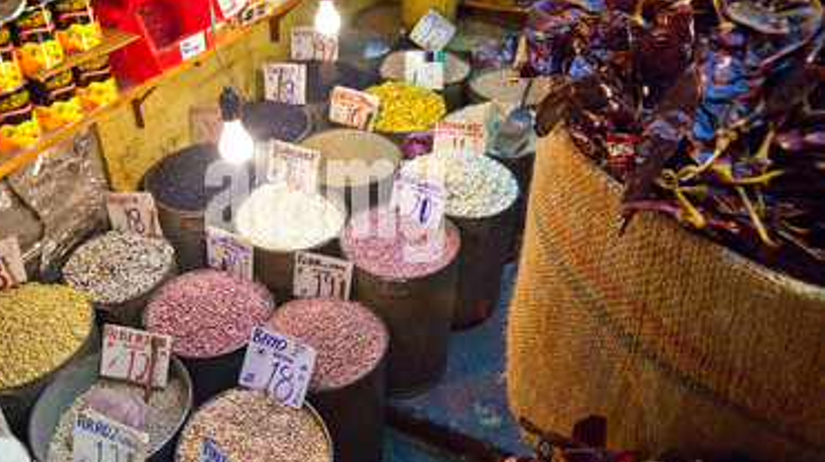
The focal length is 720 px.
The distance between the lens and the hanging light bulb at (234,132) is 130.0 cm.
